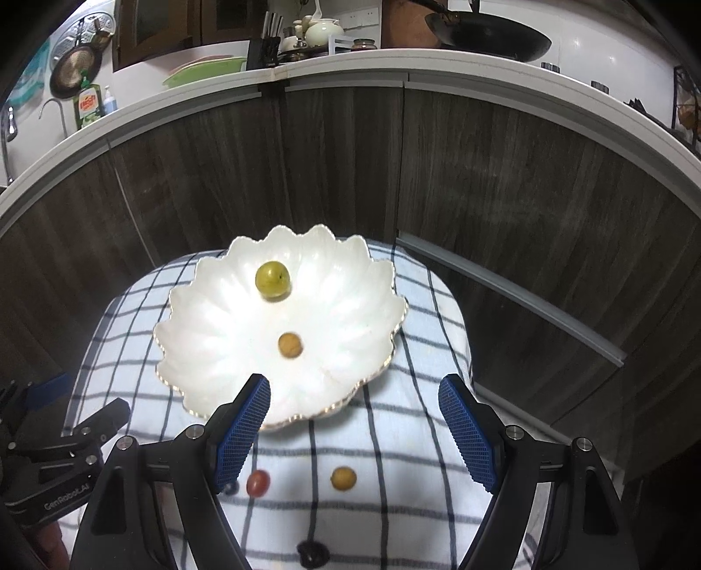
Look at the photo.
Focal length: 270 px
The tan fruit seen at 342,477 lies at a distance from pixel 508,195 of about 0.45 meters.
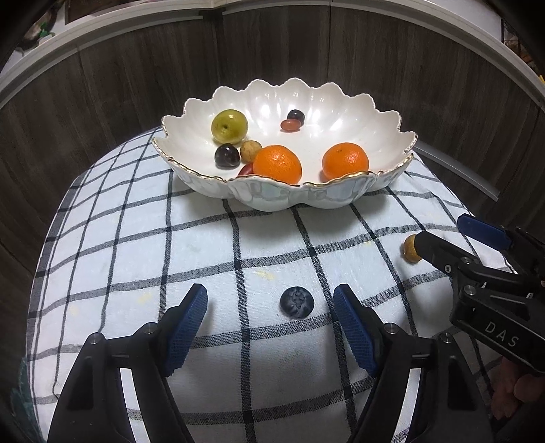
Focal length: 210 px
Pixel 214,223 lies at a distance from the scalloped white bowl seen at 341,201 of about 0.11 meters.
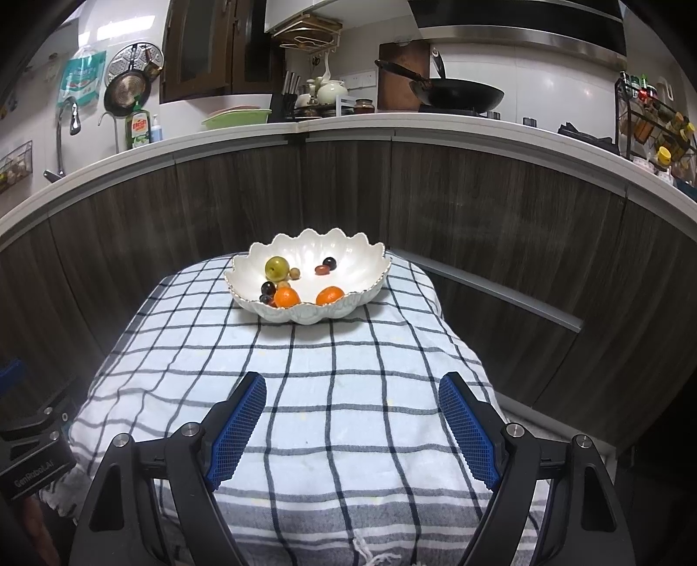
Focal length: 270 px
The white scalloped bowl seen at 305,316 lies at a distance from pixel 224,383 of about 0.14 meters.
